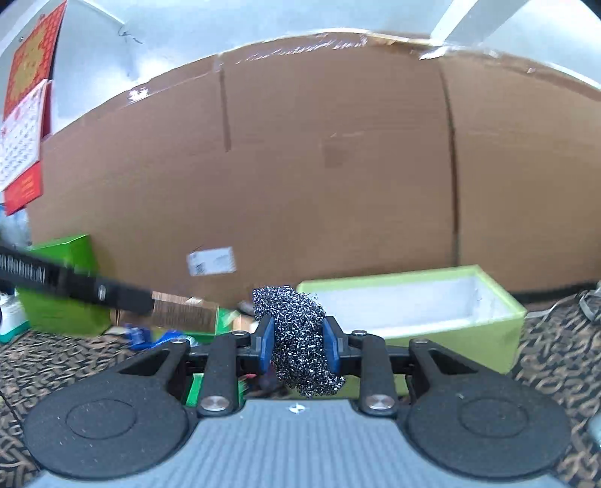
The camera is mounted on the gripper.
In this image, the depth of the open light green shoebox near [413, 312] is roughly 40.5 centimetres.
Looking at the steel wool scrubber near [297, 338] and the surface at [416, 254], what sits nearer the lens is the steel wool scrubber near [297, 338].
Out of the tall green box near [62, 314] and the surface at [333, 56], closest to the camera is the surface at [333, 56].
From the viewpoint of this photo, the surface at [139, 196] is 43.5 centimetres away.
From the steel wool scrubber near [297, 338] to the open light green shoebox near [413, 312] it is 33.8 centimetres.
In camera coordinates, the surface at [266, 214] has a depth of 41.7 centimetres.
A straight line from the tall green box near [62, 314] to the surface at [174, 216] would be 36.8 centimetres long.
